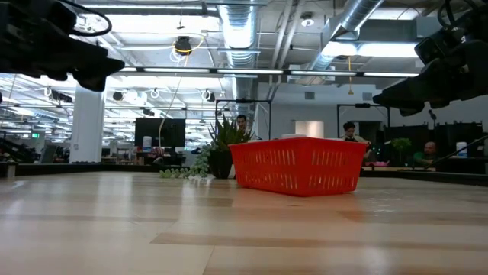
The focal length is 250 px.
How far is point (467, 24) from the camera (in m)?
0.350
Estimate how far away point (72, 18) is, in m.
0.391
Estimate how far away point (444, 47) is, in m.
0.369
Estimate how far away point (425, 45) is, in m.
0.393
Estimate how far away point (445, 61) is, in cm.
36.8
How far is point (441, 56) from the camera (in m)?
0.378
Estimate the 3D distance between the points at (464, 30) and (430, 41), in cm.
4.0
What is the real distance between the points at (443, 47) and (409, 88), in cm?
8.1
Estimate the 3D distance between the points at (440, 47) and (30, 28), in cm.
56.4
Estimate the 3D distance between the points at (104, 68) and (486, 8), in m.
0.581
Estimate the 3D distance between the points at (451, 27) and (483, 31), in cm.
6.1
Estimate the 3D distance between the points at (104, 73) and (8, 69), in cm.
12.4
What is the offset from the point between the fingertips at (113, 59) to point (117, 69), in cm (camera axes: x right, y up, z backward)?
-0.4, -0.8, -2.2
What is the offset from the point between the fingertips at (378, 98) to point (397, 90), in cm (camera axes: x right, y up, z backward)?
1.4, 0.7, 2.7
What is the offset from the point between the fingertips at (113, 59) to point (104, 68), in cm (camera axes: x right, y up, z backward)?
-2.5, -0.7, -2.2
